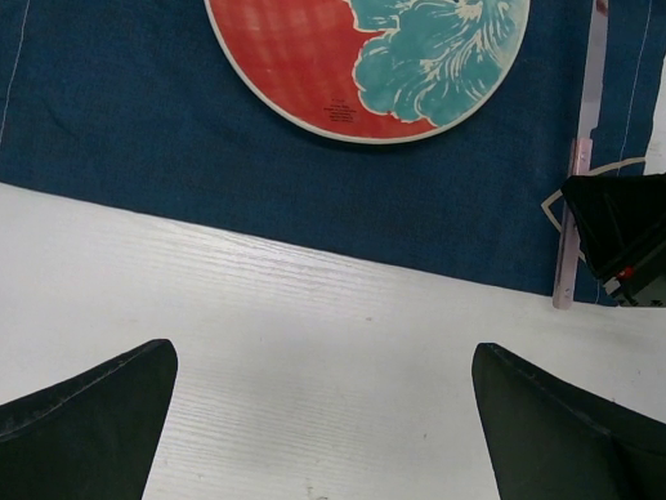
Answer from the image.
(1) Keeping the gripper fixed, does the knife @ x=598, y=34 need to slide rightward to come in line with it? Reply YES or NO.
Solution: NO
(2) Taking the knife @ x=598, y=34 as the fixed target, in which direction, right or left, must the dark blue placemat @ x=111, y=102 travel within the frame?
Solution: right
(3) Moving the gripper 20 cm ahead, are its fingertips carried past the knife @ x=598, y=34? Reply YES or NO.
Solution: NO
